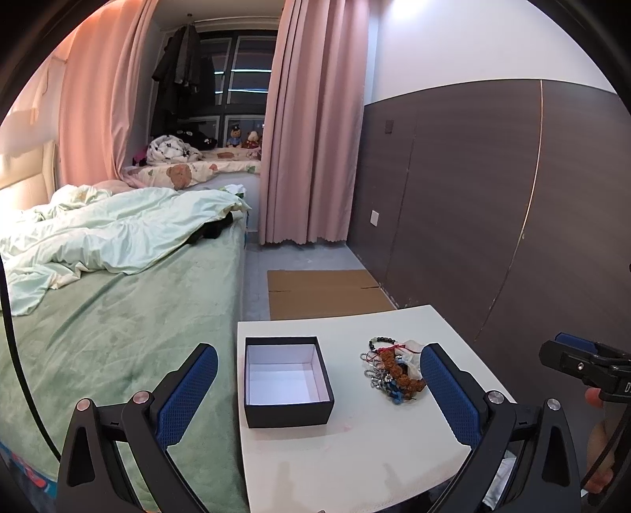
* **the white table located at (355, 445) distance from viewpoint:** 25.5 centimetres
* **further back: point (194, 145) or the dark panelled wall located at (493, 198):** point (194, 145)
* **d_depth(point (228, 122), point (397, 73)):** 103.1 centimetres
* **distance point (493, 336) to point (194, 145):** 272.5 centimetres
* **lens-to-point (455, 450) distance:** 23.4 centimetres
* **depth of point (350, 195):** 180.3 centimetres
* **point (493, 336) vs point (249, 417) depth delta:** 43.1 centimetres
